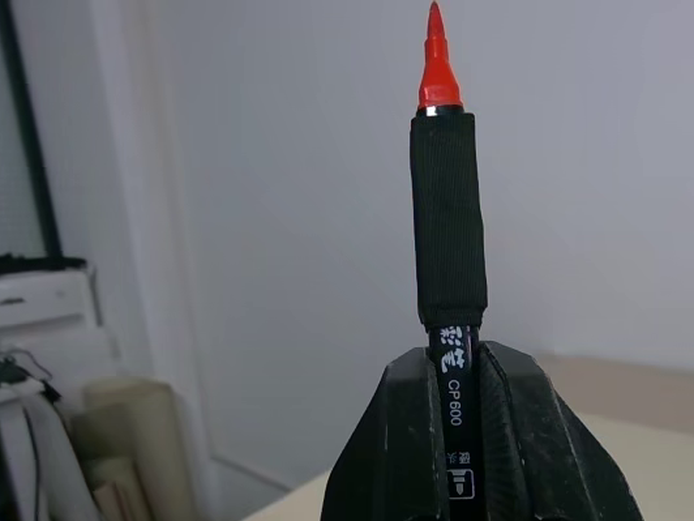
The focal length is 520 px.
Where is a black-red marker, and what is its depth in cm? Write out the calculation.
Position in the image: (448, 221)
Endpoints: (420, 317), (482, 313)
Span in pixels = sqrt((482 - 420)^2 + (317 - 313)^2) = 62 px
Physical span ≈ 1.1 cm
Distance = focal length * physical span / span in pixels = 520 * 1.1 / 62 = 9.2 cm
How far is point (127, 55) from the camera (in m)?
1.08
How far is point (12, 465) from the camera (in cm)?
91.6
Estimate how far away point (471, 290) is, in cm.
9.5
